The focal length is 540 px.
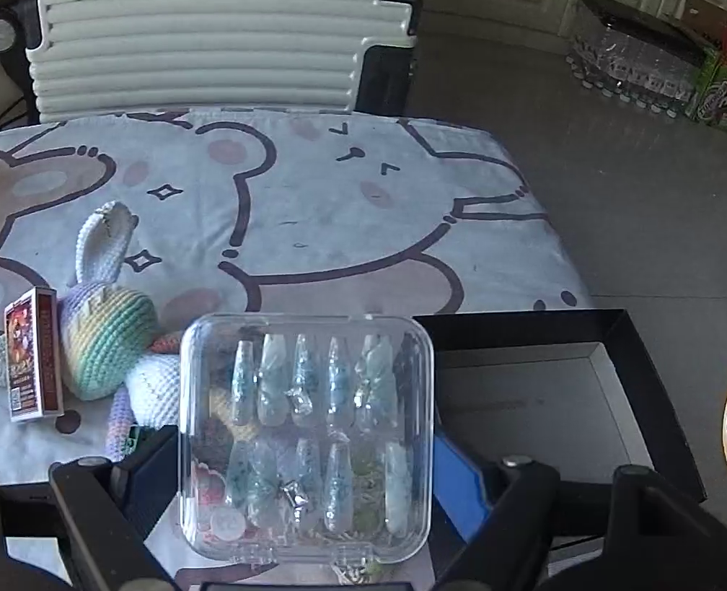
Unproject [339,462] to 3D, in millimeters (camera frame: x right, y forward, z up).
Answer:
(-6, 136, -43)

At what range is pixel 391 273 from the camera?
0.462 m

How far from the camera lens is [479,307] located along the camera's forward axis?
453mm

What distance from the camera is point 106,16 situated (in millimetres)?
490

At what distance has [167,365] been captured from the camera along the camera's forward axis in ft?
1.084

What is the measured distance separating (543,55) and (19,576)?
55.07 inches

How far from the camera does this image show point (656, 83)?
3.957 feet

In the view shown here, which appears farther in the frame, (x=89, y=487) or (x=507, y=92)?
(x=507, y=92)

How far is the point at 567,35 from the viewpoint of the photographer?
1347 millimetres

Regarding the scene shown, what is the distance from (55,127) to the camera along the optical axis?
54.9 centimetres

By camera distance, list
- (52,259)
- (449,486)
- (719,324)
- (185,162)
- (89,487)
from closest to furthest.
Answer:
(89,487)
(449,486)
(52,259)
(185,162)
(719,324)

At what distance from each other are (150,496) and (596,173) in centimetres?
91.0

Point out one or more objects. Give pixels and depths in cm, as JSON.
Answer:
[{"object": "open black box", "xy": [538, 405], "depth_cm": 39.0}, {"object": "red card pack", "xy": [33, 366], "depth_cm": 31.0}, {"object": "crocheted rainbow bunny", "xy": [105, 333], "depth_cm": 32.8}, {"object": "white ribbed suitcase", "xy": [221, 37], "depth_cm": 57.3}, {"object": "cartoon bedsheet", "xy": [307, 218], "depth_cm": 49.1}]

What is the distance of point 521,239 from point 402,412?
0.413 m

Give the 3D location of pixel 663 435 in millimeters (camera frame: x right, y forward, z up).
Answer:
(239, 370, -105)

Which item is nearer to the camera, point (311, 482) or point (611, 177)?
point (311, 482)

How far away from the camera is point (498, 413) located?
381 millimetres

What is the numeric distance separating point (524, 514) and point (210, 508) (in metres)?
0.082
